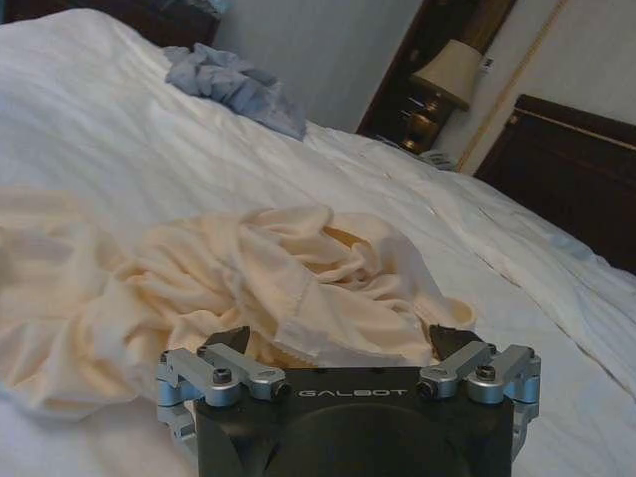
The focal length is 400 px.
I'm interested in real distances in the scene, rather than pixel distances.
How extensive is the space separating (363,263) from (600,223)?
5.956ft

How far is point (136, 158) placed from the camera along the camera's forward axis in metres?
0.50

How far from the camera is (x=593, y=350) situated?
24.91 inches

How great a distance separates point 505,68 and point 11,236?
280.5 cm

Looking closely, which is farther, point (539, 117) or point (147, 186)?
point (539, 117)

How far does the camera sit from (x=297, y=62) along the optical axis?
11.402 ft

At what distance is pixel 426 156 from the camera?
96.67 inches

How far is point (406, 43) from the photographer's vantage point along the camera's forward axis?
3.56m

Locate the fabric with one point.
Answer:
(288, 289)

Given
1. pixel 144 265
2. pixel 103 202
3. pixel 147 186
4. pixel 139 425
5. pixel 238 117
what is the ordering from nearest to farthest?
1. pixel 139 425
2. pixel 144 265
3. pixel 103 202
4. pixel 147 186
5. pixel 238 117

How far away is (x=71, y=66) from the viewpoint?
67.5cm

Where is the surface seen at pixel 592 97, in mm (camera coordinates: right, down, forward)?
(1350, -694, 1925)

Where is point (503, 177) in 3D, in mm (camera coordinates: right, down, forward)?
(1043, -343, 2207)

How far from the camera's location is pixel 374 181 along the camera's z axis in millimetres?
1048

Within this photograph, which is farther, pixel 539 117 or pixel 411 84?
pixel 411 84

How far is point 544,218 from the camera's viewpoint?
1.94m

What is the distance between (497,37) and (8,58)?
9.222ft

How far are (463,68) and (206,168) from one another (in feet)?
7.63
